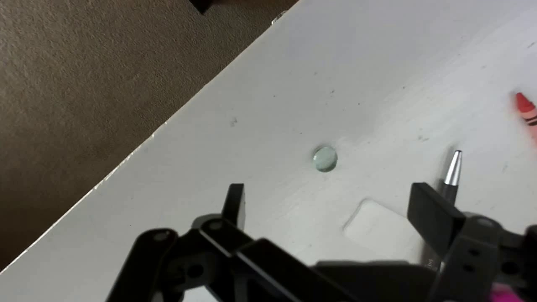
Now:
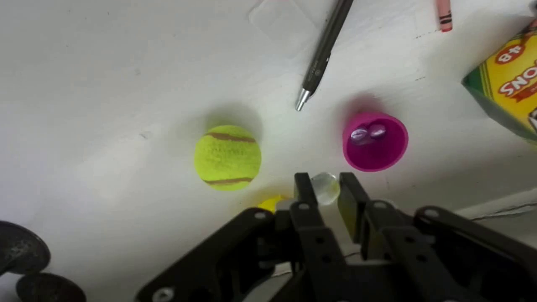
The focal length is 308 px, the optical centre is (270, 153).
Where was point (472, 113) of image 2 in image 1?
out of view
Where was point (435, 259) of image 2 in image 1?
on the gripper
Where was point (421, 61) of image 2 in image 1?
out of view
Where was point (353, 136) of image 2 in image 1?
out of view
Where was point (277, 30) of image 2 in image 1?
[377, 237]
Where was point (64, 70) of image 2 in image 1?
out of view
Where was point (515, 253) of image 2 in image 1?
on the gripper
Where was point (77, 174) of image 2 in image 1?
out of view
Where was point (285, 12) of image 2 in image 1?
[381, 220]
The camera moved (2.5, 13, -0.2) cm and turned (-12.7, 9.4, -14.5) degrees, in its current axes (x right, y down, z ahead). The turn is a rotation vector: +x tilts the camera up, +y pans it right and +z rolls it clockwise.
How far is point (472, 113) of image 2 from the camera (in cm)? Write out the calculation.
Same point in image 1: out of view, so can't triangulate
Depth ≈ 30.2 cm
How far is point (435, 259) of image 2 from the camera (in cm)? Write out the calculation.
Same point in image 1: it moves with the camera, so can't triangulate
Depth ≈ 8.9 cm
